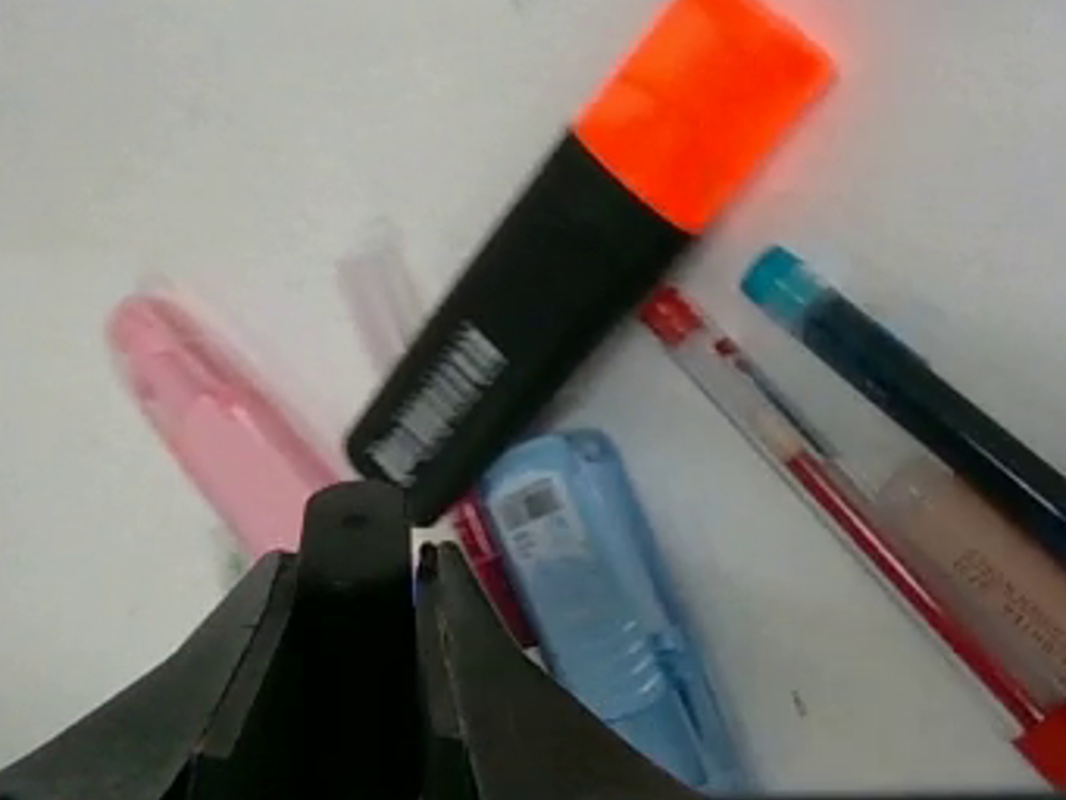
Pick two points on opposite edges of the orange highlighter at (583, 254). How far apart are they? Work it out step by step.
Real size: about 2.6 cm
Endpoints: (516, 199), (642, 302)
Apparent size = sqrt((642 - 516)^2 + (302 - 199)^2) = 163 px
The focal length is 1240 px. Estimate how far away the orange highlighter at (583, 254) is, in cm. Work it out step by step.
Depth = focal length * real size / apparent size = 1240 * 2.6 / 163 = 19.8 cm
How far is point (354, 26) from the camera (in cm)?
24.3
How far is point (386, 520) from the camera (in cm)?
14.0
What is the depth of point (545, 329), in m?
0.200
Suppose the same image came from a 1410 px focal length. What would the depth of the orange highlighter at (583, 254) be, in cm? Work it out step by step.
Depth = focal length * real size / apparent size = 1410 * 2.6 / 163 = 22.5 cm
